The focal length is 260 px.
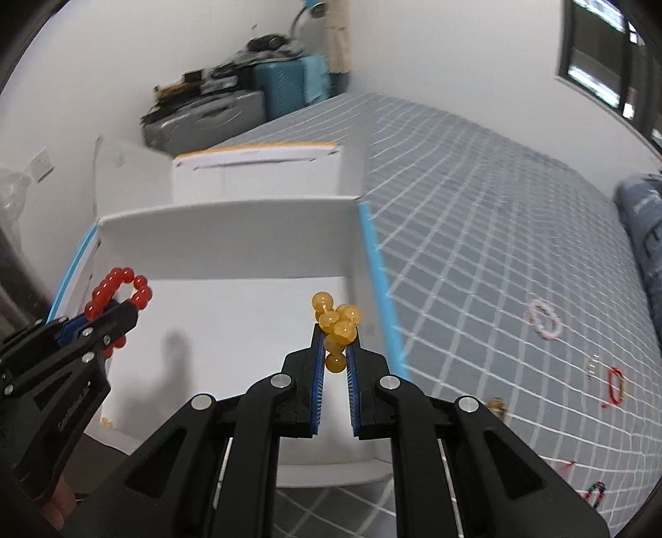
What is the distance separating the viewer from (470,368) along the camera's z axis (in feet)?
0.81

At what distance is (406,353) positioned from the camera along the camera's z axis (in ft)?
0.86

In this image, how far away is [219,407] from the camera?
62 millimetres

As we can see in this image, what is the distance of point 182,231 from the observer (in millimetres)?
249

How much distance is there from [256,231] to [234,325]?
0.11 metres

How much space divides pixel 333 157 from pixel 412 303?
30.3 centimetres

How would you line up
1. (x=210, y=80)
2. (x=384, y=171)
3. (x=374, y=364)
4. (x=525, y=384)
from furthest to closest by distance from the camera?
(x=210, y=80) > (x=384, y=171) > (x=525, y=384) > (x=374, y=364)

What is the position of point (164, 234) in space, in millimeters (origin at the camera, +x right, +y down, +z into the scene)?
(-203, -42, 247)

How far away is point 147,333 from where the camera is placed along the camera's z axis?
252 millimetres

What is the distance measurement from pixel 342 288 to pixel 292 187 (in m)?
0.24

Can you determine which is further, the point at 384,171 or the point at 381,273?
the point at 384,171

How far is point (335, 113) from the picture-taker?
875mm

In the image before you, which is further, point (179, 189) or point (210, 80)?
point (210, 80)

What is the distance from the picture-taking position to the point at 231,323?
27.6 cm

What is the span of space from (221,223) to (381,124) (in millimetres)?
800

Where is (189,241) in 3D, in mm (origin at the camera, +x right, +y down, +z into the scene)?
(-174, -33, 261)

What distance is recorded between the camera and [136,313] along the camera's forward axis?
12.9 cm

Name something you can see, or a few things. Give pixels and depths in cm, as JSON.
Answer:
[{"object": "bed", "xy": [497, 248], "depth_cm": 41.0}]
